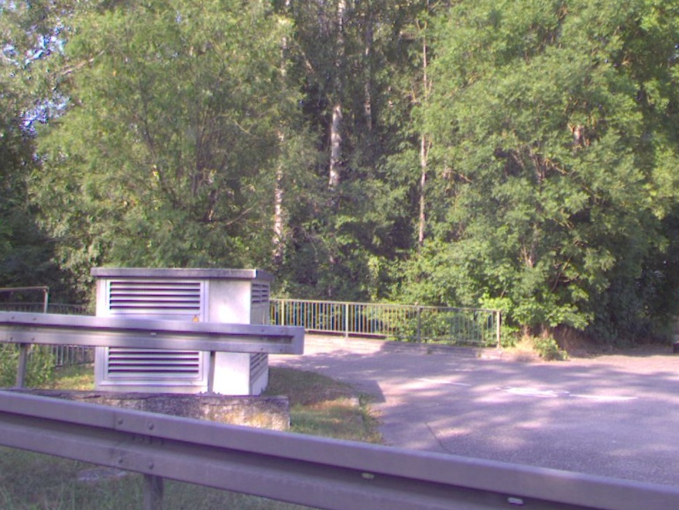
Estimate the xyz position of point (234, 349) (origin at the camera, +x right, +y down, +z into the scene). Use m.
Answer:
(-1.15, 0.99, 8.39)

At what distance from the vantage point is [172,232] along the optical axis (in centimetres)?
1285

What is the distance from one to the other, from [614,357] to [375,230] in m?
12.9

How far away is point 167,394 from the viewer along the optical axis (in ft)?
32.7

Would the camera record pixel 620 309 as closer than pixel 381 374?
No

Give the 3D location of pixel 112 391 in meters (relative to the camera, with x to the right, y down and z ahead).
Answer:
(-2.94, 1.70, 9.96)

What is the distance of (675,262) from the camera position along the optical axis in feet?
95.7

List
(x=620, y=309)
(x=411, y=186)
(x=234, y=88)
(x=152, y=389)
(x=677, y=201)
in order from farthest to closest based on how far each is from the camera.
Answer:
(x=411, y=186)
(x=620, y=309)
(x=677, y=201)
(x=234, y=88)
(x=152, y=389)

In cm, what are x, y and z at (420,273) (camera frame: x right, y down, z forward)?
(321, 69, 2977)

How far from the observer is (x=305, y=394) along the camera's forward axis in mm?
12062

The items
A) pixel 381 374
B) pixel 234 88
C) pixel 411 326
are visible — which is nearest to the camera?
pixel 234 88

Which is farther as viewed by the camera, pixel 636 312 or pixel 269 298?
pixel 636 312

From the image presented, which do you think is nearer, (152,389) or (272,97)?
(152,389)

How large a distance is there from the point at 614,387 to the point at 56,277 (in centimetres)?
2152

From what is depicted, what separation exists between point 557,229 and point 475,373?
6750 millimetres

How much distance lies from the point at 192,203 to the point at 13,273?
68.1ft

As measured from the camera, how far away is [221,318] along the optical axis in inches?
395

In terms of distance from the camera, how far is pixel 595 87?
60.0 feet

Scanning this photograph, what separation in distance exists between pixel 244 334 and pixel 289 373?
6.02 metres

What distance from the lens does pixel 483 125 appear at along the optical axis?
2094 centimetres

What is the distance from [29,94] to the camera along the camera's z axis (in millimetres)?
32224

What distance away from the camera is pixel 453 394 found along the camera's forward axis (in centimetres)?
1364

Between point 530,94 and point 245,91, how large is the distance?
8575 millimetres
